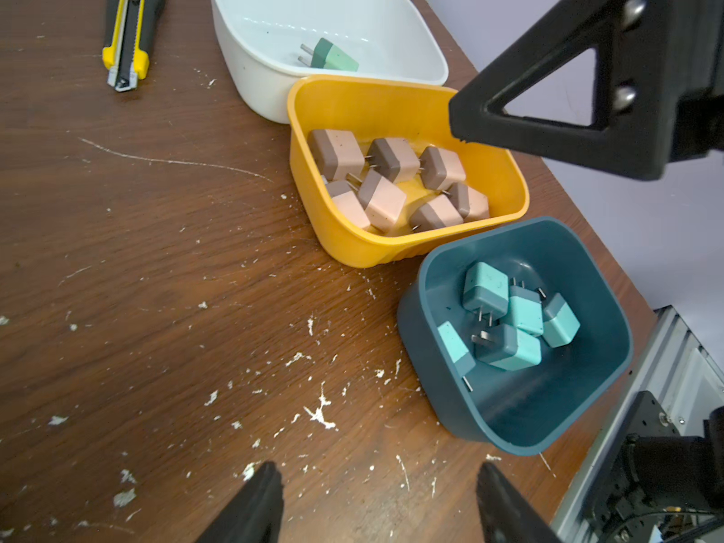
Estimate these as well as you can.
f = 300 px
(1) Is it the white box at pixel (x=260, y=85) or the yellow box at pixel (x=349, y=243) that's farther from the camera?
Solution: The white box
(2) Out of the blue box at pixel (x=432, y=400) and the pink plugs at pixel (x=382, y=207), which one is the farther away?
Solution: The pink plugs
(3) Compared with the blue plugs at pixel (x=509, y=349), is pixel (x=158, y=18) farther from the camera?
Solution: Yes
